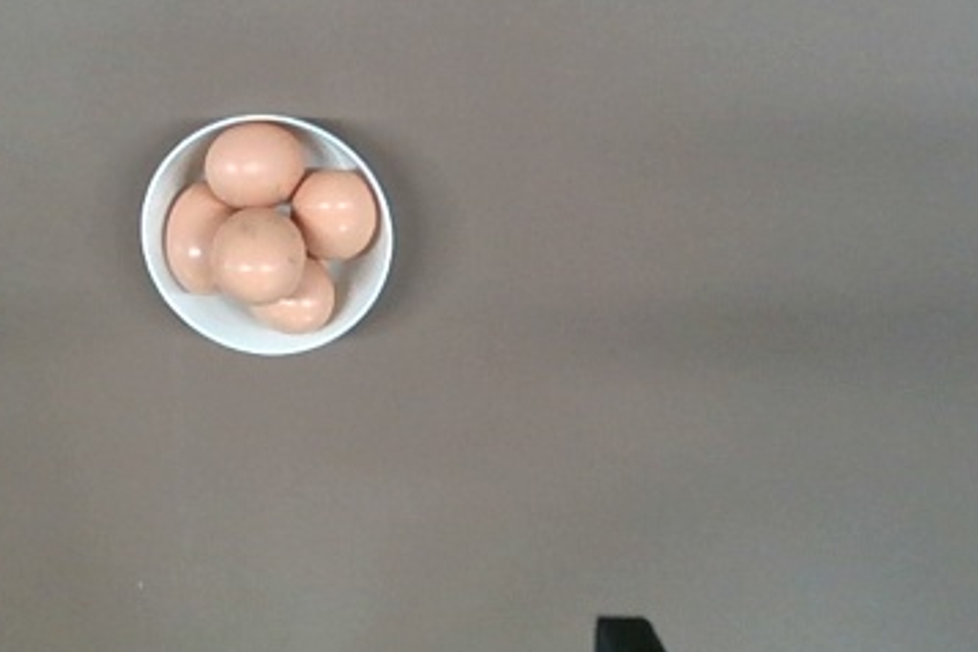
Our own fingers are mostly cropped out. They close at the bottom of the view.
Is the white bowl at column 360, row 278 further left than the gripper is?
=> Nope
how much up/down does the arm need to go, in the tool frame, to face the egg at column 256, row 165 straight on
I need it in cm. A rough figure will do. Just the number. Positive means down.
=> -6
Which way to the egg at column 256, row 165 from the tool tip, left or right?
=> left
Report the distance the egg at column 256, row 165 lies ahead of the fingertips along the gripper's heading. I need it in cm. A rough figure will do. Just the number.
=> 33
